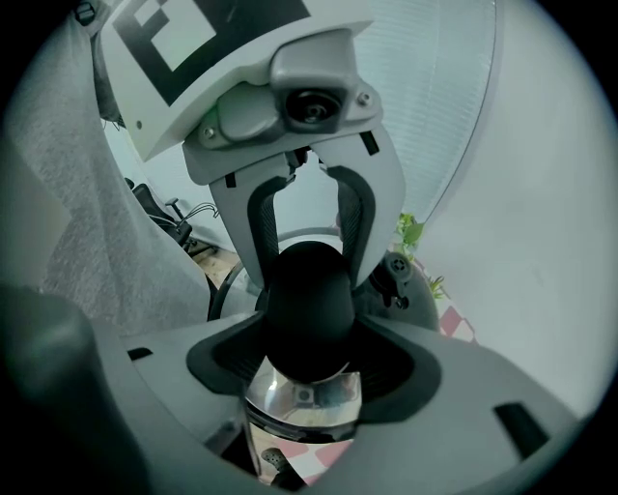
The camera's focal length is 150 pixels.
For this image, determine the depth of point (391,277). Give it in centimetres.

11.6cm

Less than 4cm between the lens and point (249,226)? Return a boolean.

false

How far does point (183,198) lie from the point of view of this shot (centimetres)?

99.8cm

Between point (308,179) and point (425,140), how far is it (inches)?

17.0in

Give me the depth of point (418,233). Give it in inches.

12.9in

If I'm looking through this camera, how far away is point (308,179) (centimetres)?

55.9cm

